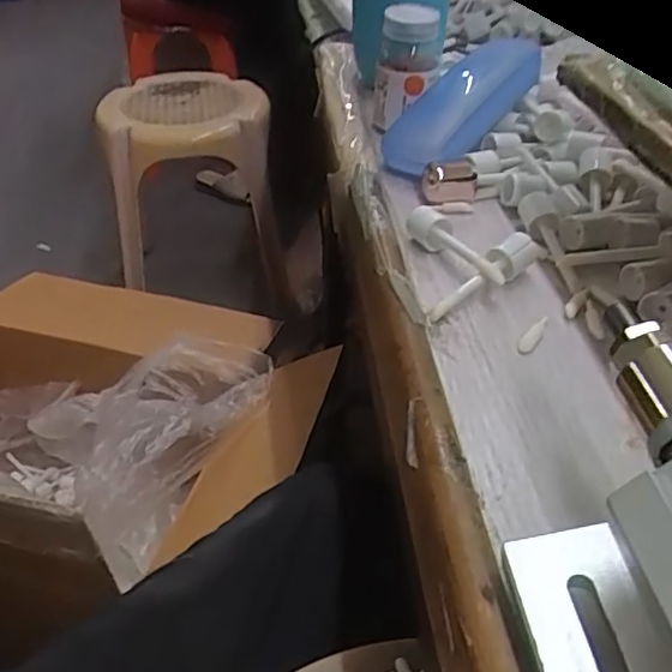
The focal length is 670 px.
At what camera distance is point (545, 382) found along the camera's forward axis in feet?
1.015

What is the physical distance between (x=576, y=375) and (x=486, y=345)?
0.046 meters

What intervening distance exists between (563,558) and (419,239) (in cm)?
21.7

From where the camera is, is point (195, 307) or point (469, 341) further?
point (195, 307)

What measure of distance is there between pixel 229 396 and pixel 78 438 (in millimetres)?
246

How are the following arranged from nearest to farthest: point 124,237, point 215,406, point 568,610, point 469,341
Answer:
point 568,610, point 469,341, point 215,406, point 124,237

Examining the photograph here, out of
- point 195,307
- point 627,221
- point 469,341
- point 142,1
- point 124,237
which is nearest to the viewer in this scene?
point 469,341

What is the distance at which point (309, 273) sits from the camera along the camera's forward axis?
1430 millimetres

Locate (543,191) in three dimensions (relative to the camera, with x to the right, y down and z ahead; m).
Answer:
(0.124, -0.086, 0.400)

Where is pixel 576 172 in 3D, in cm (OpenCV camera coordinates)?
(15.3, -10.4, 42.6)

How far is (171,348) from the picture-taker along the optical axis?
0.864 metres

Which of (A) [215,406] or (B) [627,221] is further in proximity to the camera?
(A) [215,406]

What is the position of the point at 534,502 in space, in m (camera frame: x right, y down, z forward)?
(0.077, 0.065, 0.261)

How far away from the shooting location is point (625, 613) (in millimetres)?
199

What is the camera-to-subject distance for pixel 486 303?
1.167 feet

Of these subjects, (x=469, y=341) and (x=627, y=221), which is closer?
(x=469, y=341)

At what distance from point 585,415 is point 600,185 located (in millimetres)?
194

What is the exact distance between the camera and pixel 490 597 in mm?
223

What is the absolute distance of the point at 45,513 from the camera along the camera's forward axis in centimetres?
54.4

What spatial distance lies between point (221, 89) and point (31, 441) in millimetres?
809

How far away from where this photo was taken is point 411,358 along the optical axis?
0.309 meters

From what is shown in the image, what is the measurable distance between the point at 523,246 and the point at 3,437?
3.001 ft

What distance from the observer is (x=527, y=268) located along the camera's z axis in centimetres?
36.7
